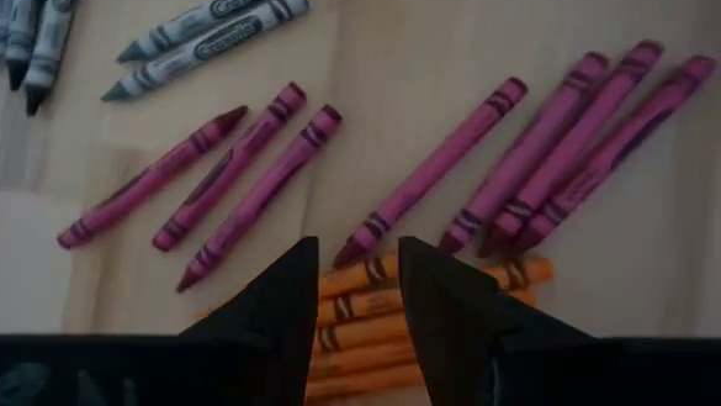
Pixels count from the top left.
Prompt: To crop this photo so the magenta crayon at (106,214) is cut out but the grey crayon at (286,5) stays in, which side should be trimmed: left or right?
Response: left

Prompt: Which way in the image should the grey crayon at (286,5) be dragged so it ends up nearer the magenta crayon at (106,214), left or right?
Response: left

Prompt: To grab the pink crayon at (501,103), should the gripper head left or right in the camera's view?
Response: right

